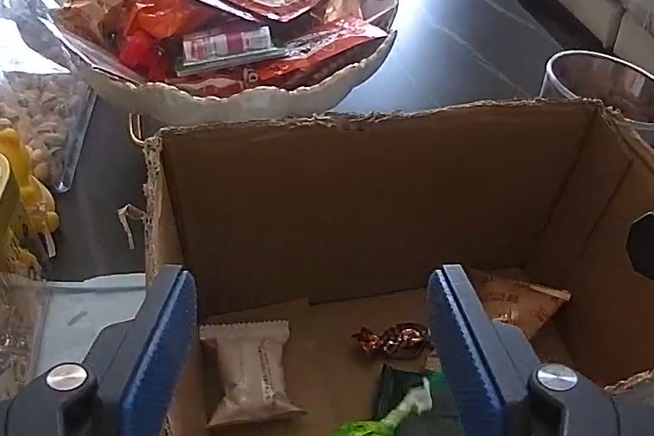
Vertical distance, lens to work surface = 29.1 cm
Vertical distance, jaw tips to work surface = 18.1 cm
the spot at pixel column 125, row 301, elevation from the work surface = 0.0 cm
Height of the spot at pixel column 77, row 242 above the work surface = 0.0 cm
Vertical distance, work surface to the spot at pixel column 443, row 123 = 14.8 cm
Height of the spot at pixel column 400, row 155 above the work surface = 13.1 cm
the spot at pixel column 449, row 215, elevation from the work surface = 8.3 cm
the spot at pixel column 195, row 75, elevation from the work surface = 8.2 cm
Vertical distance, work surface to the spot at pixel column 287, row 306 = 1.7 cm
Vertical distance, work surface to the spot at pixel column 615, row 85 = 12.1 cm
